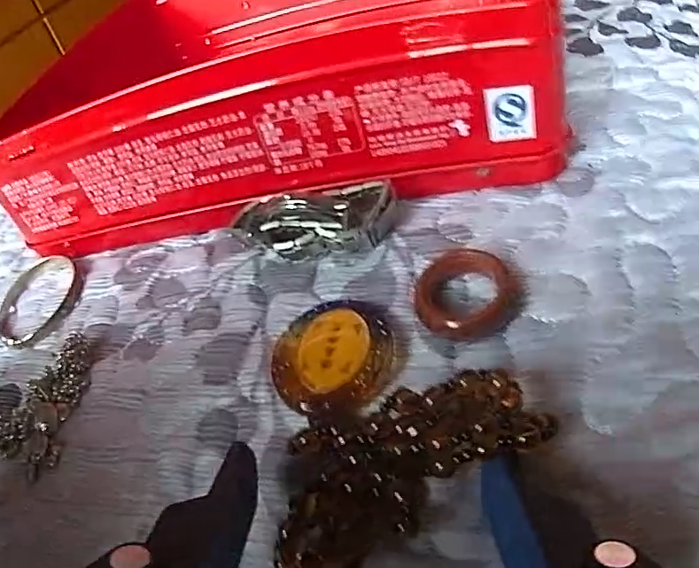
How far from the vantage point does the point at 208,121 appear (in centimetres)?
17.5

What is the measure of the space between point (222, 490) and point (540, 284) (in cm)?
10.5

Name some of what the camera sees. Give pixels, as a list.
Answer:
- brown bead string [412,445]

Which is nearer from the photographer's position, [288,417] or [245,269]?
[288,417]

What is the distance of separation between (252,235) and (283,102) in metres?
0.047

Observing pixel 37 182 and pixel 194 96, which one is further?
pixel 37 182

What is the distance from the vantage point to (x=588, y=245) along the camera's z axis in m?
0.157

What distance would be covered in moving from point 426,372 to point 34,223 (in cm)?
18.7

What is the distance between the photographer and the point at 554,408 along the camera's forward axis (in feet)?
0.410

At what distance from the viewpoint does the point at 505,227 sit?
0.172 metres

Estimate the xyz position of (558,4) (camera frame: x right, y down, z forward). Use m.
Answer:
(0.062, -0.085, 0.140)

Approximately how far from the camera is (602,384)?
0.410 ft

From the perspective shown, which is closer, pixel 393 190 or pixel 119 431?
pixel 119 431

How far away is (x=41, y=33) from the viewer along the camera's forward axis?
135.9cm

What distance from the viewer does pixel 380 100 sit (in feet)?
0.546

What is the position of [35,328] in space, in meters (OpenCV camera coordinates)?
(-0.134, 0.017, 0.204)

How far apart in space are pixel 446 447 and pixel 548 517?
0.121ft

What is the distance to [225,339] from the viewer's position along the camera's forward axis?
0.170 meters
